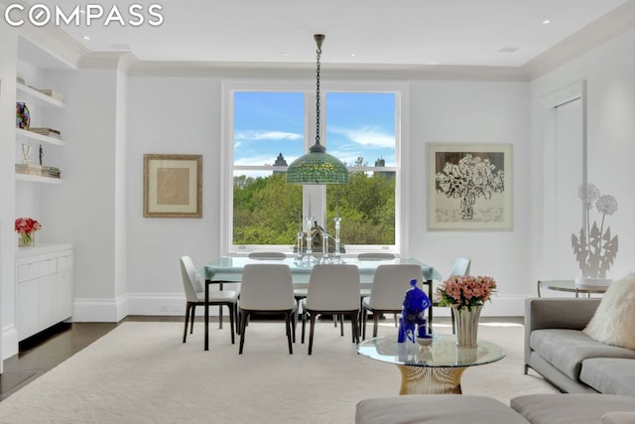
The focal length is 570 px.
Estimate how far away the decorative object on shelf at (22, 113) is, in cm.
541.8
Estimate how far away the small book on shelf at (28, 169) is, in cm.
538.7
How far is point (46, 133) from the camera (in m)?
5.787
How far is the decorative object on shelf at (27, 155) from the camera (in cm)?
560.2
